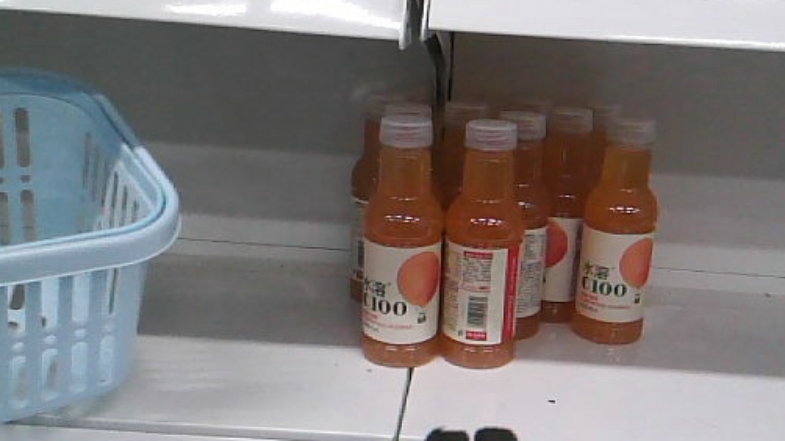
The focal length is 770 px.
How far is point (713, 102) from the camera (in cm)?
77.7
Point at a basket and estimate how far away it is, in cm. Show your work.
Location: (72, 204)
Endpoints: (75, 82), (75, 401)
Span in pixels = 401 - 82 = 319 px
Real span ~ 22.6 cm
Distance = focal length * real span / span in pixels = 770 * 22.6 / 319 = 54.6 cm
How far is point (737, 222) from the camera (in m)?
0.819
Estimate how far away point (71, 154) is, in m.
0.579
